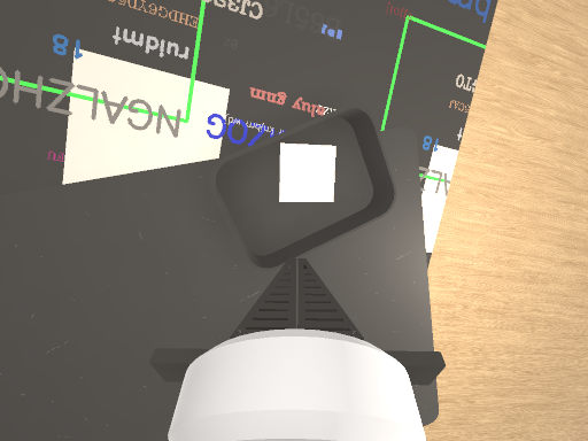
[request] Judging from the image, how far is the tray at (304, 221) from the point at (471, 411) (cm)? Just the number.
[reply] 166.2
[request] What distance is the tile at (307, 172) from the camera at (cm)? Just the number.
[reply] 30.7
[request] Can you tell if the point at (246, 139) is closer to the camera than the point at (519, 430)?
[reply] Yes.
[request] More than 10 cm between the camera and the tray at (304, 221)?
[reply] Yes.
[request] Camera-to-point at (364, 16) range (cm)? Just the number.
[reply] 29.9
[request] Camera-to-point at (471, 411) range (cm)? Just the number.
[reply] 136.8
[request] Depth of the point at (459, 10) from the viewer (cm)? Just the number.
[reply] 32.2
[request] What is the depth value of the point at (386, 140) (cm)? Just the number.
[reply] 32.7
